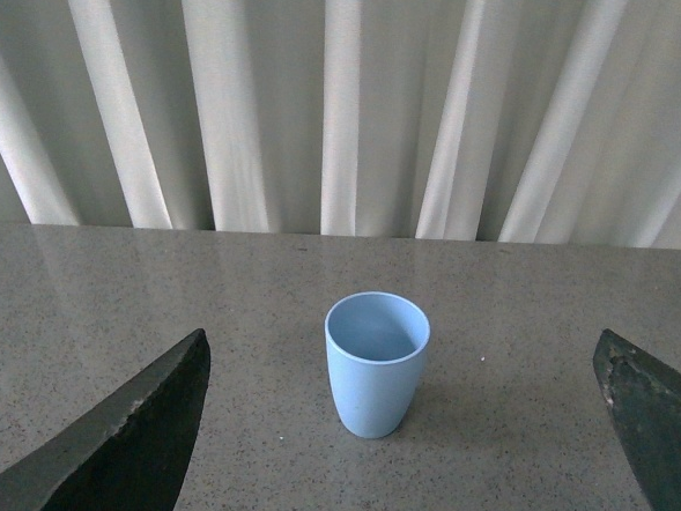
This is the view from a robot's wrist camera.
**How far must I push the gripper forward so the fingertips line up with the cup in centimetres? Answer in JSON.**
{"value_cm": 23.0}

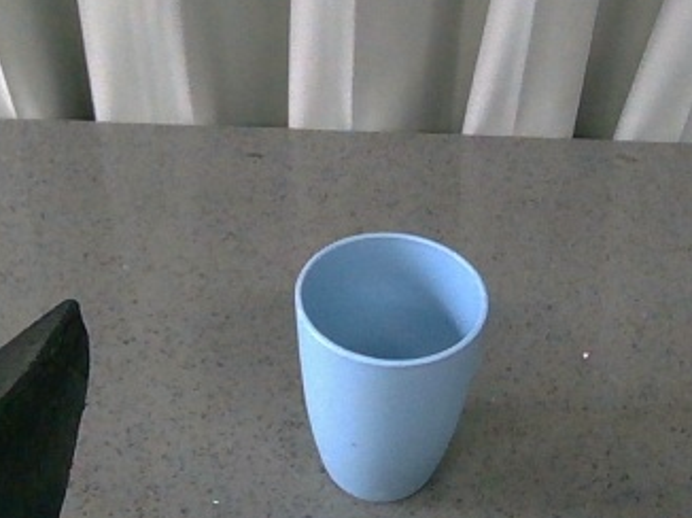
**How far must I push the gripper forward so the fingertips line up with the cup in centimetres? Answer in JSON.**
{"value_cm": 23.0}

